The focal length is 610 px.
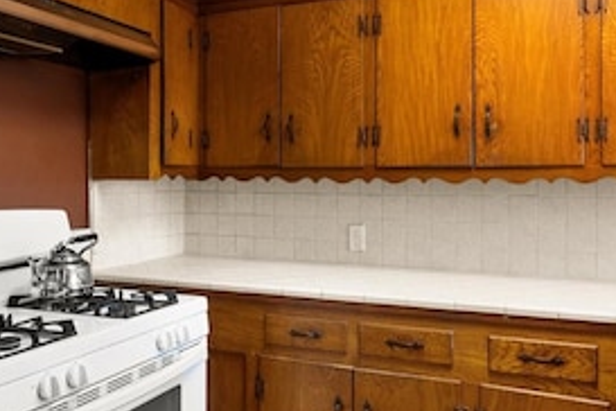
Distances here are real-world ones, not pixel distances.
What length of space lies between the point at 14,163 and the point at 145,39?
26.7 inches

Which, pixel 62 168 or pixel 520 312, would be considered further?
pixel 62 168

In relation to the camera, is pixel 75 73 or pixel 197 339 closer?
pixel 197 339

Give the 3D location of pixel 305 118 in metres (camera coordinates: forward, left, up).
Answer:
(2.67, 0.00, 0.39)

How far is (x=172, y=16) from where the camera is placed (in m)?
2.74

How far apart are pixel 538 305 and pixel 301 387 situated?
915 mm

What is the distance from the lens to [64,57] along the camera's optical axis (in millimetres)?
2463

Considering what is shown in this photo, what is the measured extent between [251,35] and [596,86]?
1499mm

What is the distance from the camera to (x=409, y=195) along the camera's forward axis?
277 centimetres

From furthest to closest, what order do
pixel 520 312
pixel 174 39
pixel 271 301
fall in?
pixel 174 39 → pixel 271 301 → pixel 520 312

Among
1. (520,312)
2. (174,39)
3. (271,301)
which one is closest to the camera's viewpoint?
(520,312)

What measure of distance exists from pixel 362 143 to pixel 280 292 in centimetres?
73

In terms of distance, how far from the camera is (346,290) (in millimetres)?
2261

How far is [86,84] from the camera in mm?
2724

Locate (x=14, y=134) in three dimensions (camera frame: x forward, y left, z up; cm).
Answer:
(236, 110, 27)

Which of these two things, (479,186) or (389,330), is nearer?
(389,330)

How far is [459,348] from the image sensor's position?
2043mm

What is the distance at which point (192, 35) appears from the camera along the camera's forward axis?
9.45 ft

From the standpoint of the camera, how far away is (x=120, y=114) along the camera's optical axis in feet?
8.83

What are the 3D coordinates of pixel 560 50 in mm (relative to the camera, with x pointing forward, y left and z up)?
(2185, -947, 578)

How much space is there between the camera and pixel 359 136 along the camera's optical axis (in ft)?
8.43

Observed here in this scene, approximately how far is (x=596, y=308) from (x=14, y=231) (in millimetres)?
1899

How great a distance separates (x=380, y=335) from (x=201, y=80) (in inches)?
59.2
